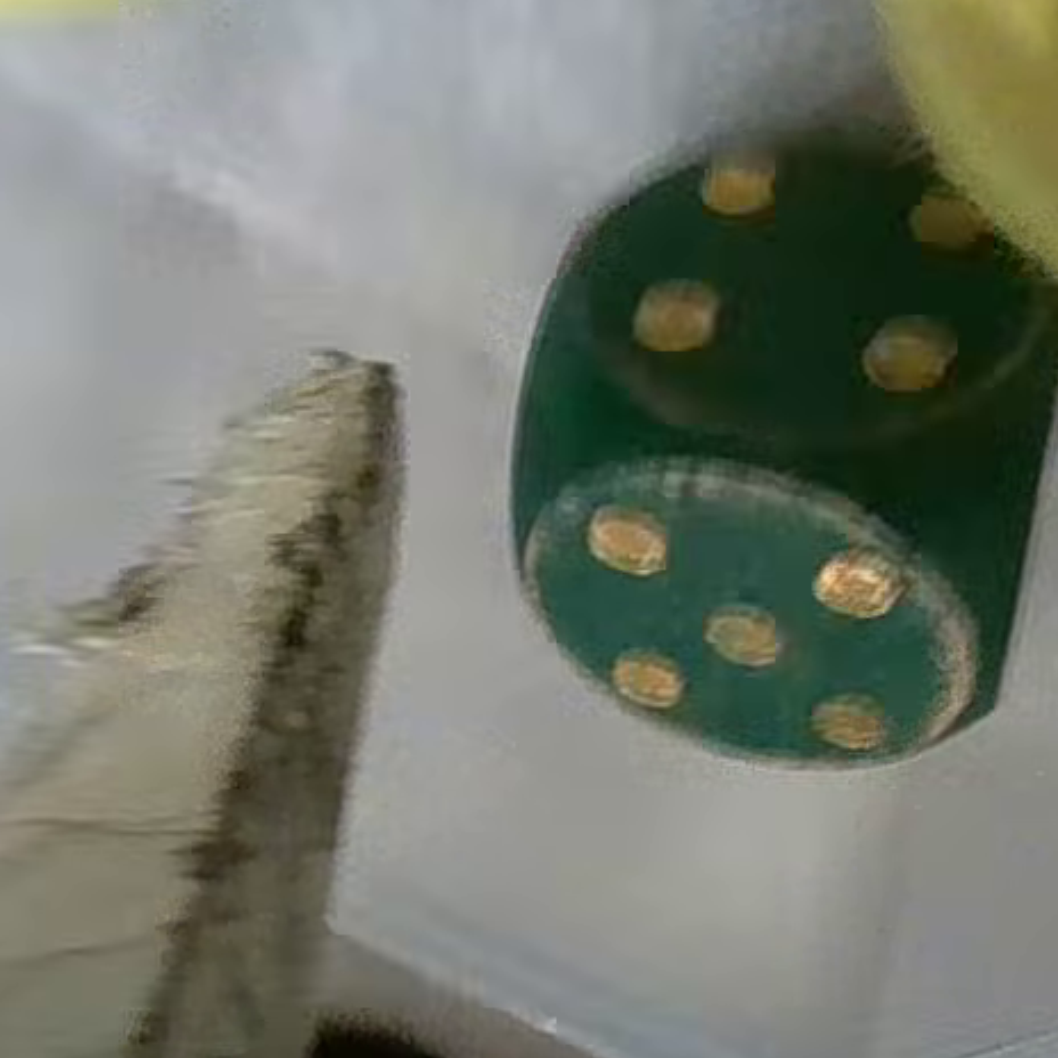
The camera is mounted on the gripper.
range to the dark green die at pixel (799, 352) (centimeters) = 14
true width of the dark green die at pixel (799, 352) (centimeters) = 5
